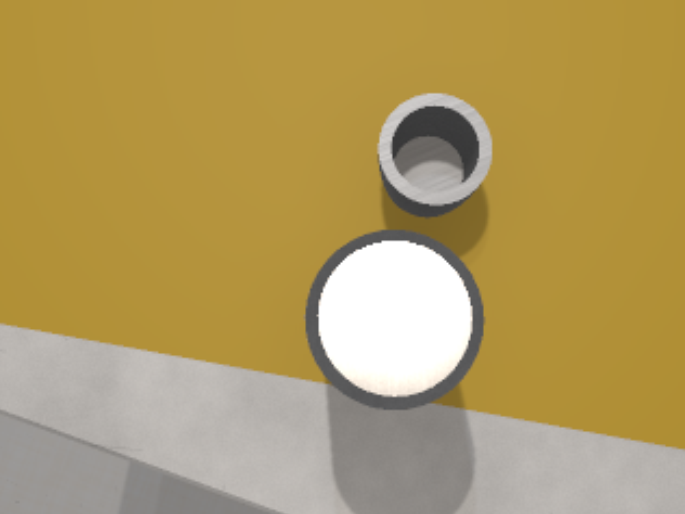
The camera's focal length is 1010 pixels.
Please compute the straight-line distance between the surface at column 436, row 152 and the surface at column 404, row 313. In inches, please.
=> 5.9 in
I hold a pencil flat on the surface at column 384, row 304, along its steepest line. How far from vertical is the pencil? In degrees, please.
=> 90°
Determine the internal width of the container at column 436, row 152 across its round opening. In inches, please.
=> 1.3 in
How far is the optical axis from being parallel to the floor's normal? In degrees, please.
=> 6°
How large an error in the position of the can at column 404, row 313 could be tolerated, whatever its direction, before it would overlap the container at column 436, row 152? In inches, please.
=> 0.9 in
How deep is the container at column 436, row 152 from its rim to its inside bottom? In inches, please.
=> 1.7 in
